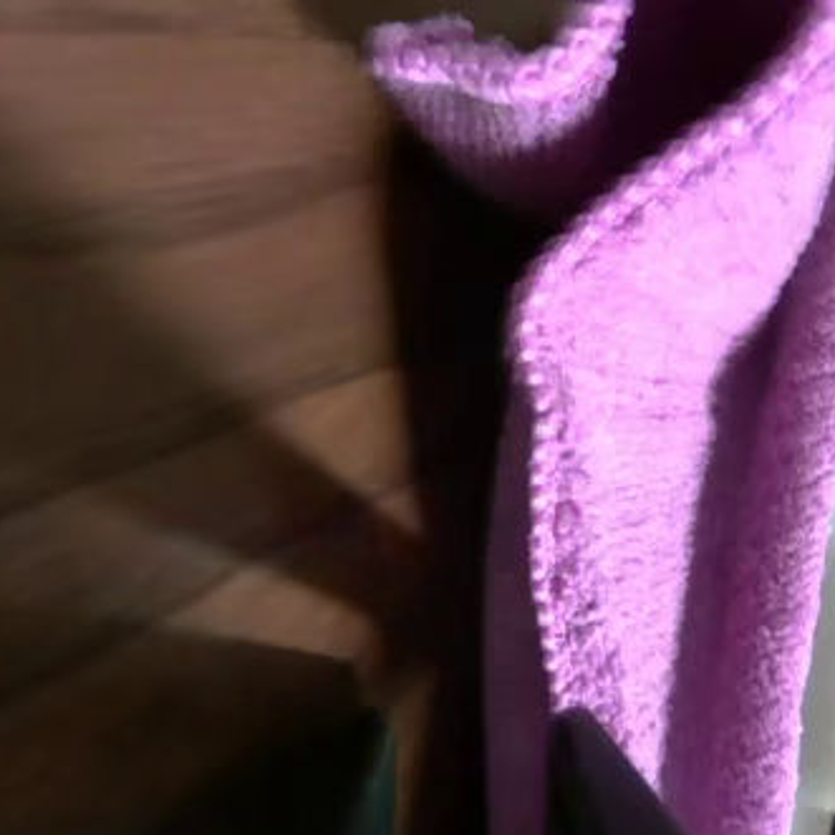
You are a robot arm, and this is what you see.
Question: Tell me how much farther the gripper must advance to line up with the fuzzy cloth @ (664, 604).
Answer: roughly 77 millimeters

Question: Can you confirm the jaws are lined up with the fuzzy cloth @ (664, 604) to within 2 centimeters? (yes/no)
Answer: no

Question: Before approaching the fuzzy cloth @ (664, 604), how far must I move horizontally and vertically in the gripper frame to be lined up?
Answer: 46 millimeters right; 36 millimeters down

